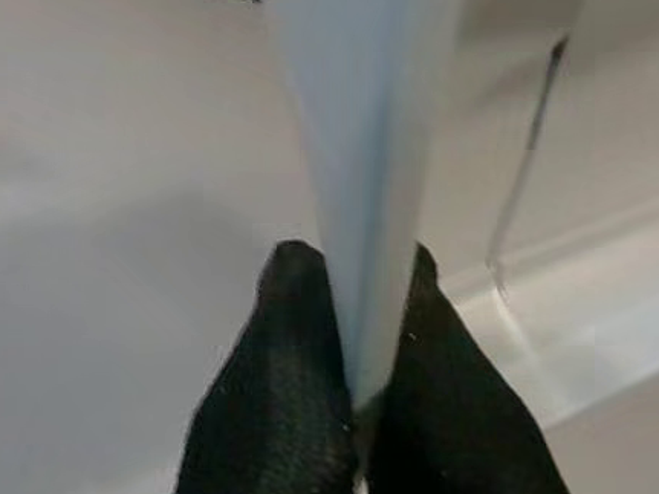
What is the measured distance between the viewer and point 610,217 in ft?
0.675

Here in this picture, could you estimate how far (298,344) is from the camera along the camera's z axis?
0.213 feet

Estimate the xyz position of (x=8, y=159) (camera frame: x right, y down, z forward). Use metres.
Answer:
(-0.149, -0.040, 0.275)

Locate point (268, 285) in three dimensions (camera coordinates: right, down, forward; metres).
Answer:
(-0.008, 0.005, 0.075)

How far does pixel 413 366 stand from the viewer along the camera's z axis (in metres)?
0.064

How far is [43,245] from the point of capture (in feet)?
0.792

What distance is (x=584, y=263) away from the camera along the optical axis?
201mm

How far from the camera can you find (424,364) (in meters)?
0.064

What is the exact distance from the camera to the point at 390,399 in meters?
0.064

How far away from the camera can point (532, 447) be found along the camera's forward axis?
0.063 meters

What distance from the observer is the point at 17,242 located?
0.237 metres
